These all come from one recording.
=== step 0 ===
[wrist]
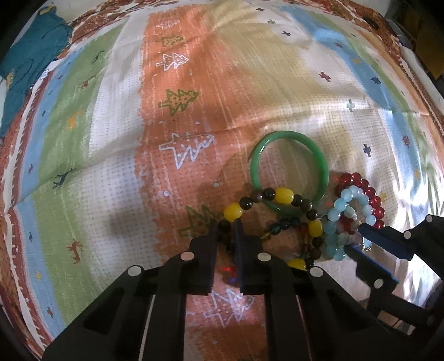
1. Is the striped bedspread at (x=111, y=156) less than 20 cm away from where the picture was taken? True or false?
true
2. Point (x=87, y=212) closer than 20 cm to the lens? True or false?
true
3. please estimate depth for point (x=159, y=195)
around 12.4 cm
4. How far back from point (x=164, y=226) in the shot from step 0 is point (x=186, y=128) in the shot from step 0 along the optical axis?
around 2.2 cm
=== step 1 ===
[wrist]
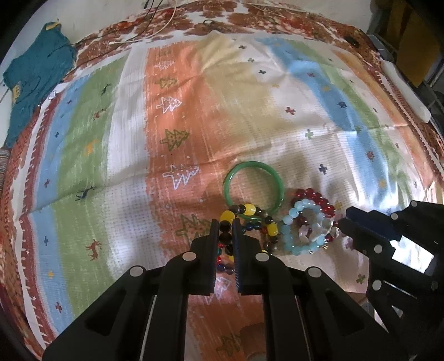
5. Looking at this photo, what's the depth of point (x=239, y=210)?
around 17.3 cm
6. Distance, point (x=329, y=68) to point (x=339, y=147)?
around 32.6 cm
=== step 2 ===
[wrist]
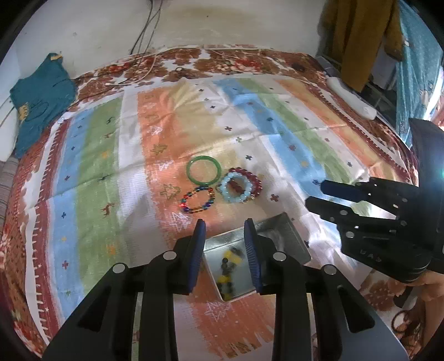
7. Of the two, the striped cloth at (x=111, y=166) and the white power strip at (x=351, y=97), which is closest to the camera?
the striped cloth
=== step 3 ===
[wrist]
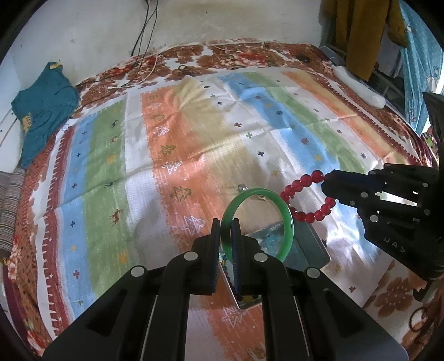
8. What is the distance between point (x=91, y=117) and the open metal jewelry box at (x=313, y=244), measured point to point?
around 75.4 cm
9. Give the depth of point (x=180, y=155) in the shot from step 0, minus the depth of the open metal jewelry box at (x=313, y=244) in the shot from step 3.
-8.3 cm
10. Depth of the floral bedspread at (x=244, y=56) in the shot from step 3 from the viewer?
around 71.9 cm
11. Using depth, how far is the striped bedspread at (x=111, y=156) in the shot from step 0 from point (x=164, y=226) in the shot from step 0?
around 7.9 cm
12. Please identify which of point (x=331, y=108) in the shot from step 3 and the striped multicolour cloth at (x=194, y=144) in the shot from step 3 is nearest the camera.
the striped multicolour cloth at (x=194, y=144) in the shot from step 3
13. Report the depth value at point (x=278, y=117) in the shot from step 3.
around 44.8 cm
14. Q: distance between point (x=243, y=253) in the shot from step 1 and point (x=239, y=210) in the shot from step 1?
around 9.1 cm
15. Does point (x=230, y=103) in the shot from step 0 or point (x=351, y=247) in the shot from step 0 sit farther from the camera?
point (x=230, y=103) in the shot from step 0
